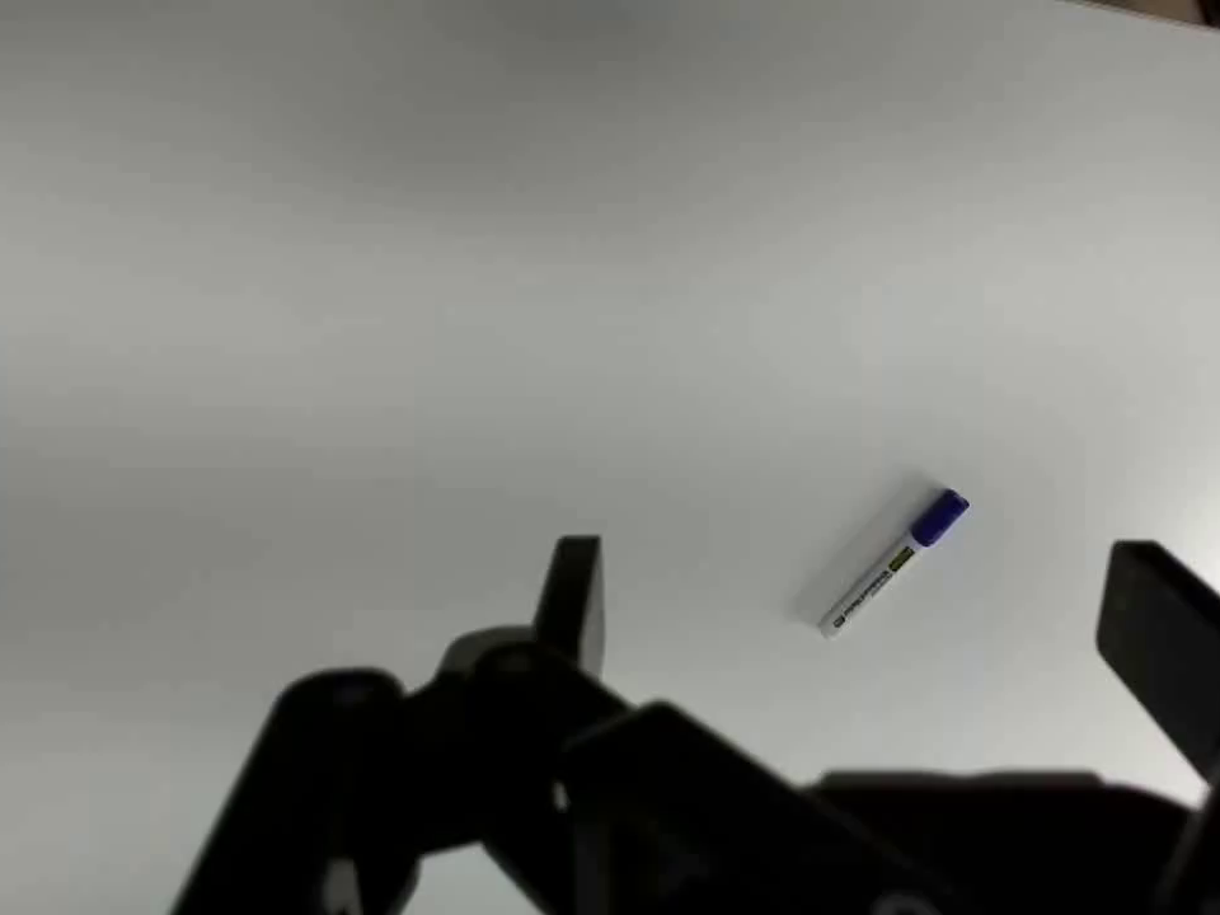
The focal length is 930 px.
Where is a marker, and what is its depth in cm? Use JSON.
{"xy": [935, 519], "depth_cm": 59.4}
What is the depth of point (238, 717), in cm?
61.8
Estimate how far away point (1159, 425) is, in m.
0.588
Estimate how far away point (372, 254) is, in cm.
47.0
